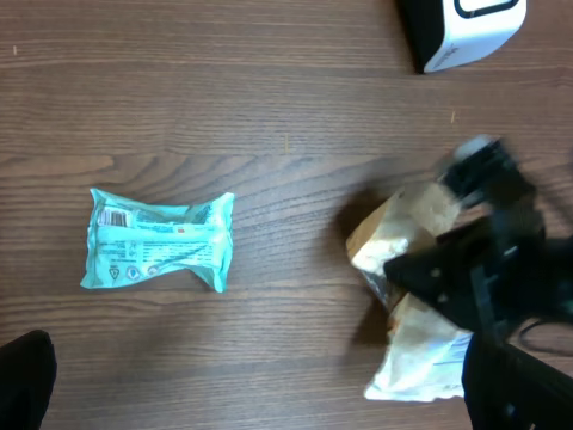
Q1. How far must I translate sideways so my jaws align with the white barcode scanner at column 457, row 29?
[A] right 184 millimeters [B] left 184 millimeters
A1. [A]

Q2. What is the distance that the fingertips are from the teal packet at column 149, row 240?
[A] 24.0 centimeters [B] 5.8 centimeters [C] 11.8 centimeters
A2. [A]

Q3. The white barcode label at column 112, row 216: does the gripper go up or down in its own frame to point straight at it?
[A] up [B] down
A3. [B]

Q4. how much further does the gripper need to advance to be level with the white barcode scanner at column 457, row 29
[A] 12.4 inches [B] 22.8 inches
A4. [A]

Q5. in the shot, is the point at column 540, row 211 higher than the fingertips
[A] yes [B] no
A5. [A]

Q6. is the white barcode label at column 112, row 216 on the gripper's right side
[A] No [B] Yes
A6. [A]

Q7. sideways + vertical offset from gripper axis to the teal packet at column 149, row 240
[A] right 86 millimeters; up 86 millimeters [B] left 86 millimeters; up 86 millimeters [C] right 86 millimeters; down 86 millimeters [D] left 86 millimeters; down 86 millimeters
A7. [D]

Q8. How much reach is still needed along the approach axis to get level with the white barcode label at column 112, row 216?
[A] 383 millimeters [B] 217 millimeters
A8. [B]

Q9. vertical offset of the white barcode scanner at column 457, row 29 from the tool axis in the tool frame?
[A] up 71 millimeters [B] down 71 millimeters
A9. [A]

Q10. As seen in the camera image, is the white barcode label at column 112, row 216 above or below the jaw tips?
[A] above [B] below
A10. [A]

